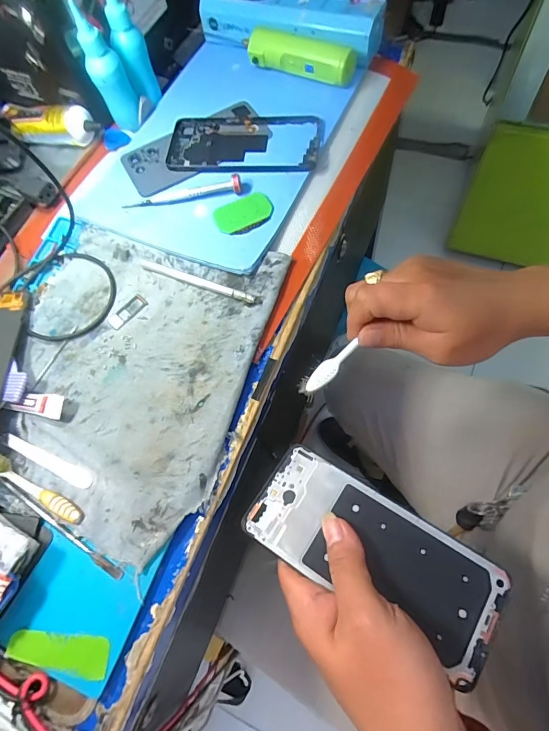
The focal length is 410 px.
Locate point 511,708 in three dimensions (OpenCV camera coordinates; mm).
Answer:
(182, 265, 309)

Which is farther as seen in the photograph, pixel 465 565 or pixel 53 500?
pixel 53 500

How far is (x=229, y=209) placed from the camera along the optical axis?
40.5 cm

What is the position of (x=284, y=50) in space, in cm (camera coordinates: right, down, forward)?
(1.0, -34.5, 45.7)

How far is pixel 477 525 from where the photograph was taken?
463 mm

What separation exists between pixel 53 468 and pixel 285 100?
1.591 feet

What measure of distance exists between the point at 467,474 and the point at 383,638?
0.34 m

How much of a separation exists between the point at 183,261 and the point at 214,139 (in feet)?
0.51

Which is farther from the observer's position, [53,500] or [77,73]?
[77,73]

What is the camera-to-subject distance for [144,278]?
39.0 centimetres

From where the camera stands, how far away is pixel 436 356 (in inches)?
11.75

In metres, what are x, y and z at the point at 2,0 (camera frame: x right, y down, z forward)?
(-0.252, -0.337, 0.382)

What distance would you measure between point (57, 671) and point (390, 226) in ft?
4.74

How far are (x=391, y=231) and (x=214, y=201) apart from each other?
1161 mm

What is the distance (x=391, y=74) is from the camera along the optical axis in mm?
479

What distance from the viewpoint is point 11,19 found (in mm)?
396

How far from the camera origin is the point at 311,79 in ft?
1.53

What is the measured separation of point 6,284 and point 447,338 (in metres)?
0.41

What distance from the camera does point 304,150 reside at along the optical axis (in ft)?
1.40

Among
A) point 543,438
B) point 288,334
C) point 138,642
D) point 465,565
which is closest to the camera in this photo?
point 465,565

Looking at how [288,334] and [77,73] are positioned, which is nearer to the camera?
[288,334]

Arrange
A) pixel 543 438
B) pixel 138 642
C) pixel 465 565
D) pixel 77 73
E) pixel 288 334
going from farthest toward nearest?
pixel 543 438, pixel 77 73, pixel 288 334, pixel 138 642, pixel 465 565

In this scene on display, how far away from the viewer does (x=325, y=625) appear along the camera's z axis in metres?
0.22
